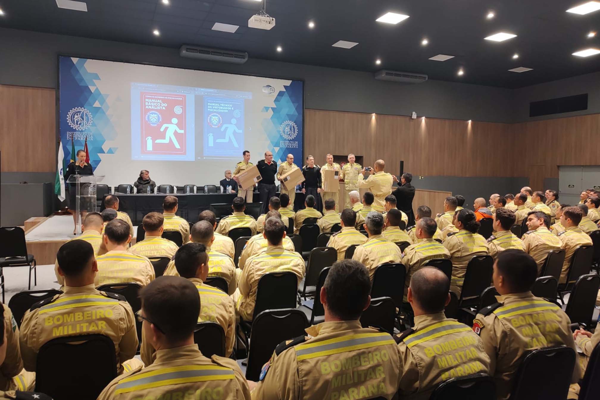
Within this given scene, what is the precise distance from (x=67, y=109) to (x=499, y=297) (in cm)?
1079

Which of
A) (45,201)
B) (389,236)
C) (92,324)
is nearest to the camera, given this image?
(92,324)

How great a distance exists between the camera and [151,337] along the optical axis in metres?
1.37

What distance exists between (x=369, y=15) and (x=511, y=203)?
5.07 meters

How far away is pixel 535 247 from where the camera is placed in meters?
4.32

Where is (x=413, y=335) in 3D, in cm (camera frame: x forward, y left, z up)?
(173, -50, -59)

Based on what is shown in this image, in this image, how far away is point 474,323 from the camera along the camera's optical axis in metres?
2.05

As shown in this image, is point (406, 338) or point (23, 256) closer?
point (406, 338)

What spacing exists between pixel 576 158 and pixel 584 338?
14.4 meters

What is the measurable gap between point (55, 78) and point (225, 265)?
9.49m

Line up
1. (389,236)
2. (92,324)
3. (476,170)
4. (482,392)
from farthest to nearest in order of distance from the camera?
(476,170), (389,236), (92,324), (482,392)

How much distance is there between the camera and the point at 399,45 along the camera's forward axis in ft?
35.0

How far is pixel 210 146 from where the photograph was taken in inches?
451

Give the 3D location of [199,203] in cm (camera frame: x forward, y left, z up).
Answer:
(920, 234, -8)

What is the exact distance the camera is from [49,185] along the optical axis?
979 centimetres

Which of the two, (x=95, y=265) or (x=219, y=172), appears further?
(x=219, y=172)

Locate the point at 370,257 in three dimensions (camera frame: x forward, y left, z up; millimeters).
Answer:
(3654, -654, -536)

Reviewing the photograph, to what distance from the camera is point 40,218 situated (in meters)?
8.76

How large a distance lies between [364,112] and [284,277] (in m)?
11.4

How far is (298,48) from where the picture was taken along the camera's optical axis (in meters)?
11.0

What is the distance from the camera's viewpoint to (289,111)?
12.4 meters

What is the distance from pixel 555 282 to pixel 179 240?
156 inches
